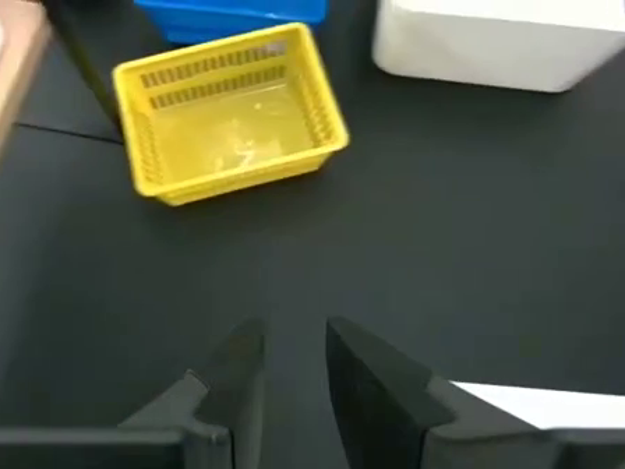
Pushing the blue basket at (x=193, y=21) from its left side in the image, would it travel toward the edge or the middle of the photo? -> the middle
Where would you grab the blue basket at (x=193, y=21), its left or right side, to pull it in toward the middle of the image? -> right
